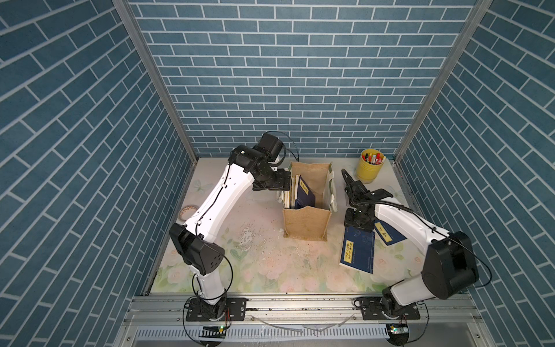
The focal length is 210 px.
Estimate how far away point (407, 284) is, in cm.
58.9
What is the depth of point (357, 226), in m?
0.771
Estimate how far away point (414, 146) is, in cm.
112.7
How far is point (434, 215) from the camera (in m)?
0.971
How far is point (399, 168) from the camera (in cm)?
125.9
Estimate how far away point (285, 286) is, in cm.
80.3
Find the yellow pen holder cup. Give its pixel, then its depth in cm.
(371, 160), 106.5 cm
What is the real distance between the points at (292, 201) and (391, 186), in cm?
57.7
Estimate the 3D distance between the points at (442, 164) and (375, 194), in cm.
50.6
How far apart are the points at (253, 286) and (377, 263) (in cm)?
49.9
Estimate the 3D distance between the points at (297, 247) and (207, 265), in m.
0.493
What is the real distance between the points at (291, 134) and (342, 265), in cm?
68.8
